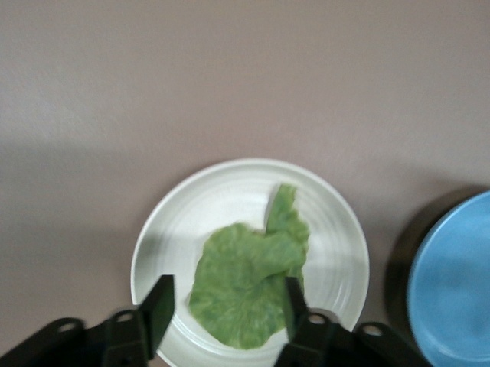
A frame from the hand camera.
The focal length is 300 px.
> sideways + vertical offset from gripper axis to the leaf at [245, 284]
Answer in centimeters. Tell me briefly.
Shift 0.8 centimeters to the right and 3.0 centimeters down.
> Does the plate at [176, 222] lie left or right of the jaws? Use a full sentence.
The side of the gripper that the plate at [176, 222] is on is the left.
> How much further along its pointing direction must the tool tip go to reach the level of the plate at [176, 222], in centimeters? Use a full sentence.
Depth-wise, along the approach, the plate at [176, 222] lies in front of the fingers by 8.4 centimeters.
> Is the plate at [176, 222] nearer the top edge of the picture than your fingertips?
Yes.
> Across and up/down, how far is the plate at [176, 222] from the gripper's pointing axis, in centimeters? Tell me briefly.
You'd move 4.8 centimeters to the left and 2.6 centimeters up.
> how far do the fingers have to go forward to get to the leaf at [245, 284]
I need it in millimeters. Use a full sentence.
The fingertips would draw level with the leaf at [245, 284] after a forward move of 91 millimeters.
